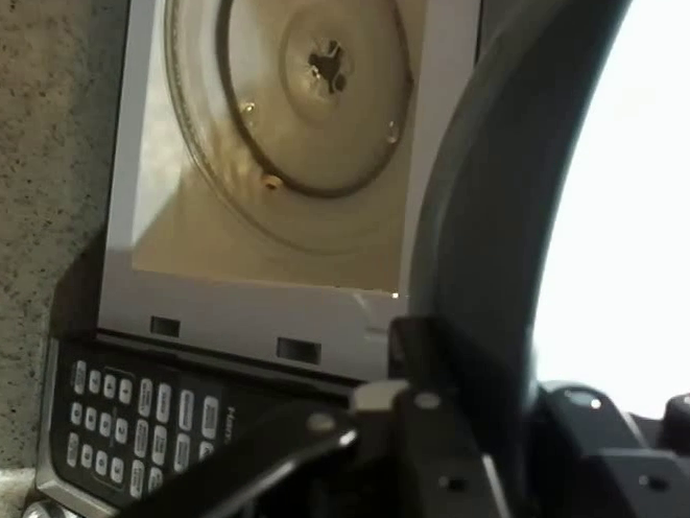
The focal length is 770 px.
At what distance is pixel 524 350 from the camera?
12.8 cm

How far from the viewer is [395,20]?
0.595 m

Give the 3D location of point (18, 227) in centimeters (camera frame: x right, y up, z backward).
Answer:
(-19.0, 1.8, -43.8)

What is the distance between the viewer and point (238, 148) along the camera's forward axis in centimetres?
49.0

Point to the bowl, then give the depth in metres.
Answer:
(503, 187), 0.138 metres

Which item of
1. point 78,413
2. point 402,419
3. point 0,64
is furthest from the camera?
point 0,64

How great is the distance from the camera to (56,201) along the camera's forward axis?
17.89 inches

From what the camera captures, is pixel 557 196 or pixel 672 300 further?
pixel 672 300

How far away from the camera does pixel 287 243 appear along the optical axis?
0.508 m

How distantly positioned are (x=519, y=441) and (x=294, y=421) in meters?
0.039

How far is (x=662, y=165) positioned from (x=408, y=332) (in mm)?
98

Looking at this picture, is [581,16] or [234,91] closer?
[581,16]

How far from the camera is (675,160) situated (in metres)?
0.211

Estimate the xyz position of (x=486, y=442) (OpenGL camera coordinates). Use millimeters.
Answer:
(25, -32, -134)

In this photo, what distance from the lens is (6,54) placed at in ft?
1.415

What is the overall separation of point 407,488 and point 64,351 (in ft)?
1.119

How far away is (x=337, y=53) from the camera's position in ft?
1.814

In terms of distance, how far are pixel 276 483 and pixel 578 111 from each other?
75 millimetres
